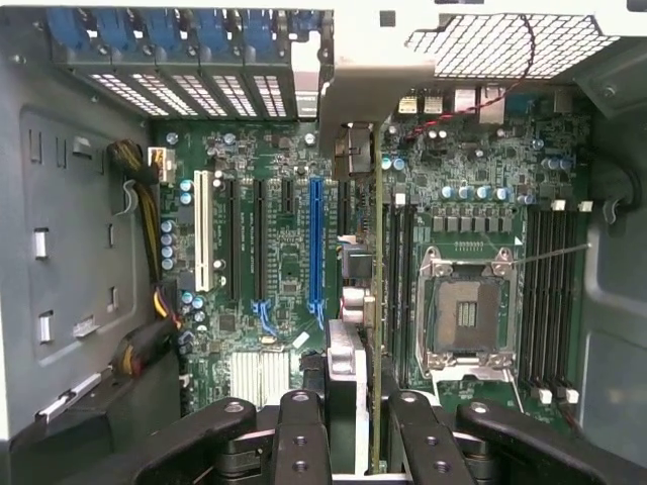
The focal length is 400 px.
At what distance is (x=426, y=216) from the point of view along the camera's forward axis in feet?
0.983

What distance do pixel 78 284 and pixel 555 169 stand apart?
323 mm

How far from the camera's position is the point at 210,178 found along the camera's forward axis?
0.287 m

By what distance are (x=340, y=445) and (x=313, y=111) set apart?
0.213m

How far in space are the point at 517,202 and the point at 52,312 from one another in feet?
1.001

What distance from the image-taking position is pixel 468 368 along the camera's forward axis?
0.301 m

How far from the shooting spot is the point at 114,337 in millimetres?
244

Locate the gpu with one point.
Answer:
(376, 304)

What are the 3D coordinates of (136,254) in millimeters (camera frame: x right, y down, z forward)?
(-128, 5, 274)

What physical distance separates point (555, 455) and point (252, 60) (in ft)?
0.603

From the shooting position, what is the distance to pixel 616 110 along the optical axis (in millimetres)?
239

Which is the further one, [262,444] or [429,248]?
[429,248]

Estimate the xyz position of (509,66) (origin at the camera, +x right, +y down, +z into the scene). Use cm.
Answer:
(11.1, -10.8, 23.5)

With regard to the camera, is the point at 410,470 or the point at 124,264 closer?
the point at 410,470

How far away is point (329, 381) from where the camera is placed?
0.121 meters

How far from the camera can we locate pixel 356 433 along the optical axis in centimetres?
12.0

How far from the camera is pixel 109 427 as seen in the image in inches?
7.49

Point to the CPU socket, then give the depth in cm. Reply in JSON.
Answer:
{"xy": [466, 308], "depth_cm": 30.6}

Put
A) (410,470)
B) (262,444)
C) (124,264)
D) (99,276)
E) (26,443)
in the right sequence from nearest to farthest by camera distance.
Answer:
(410,470)
(262,444)
(26,443)
(99,276)
(124,264)
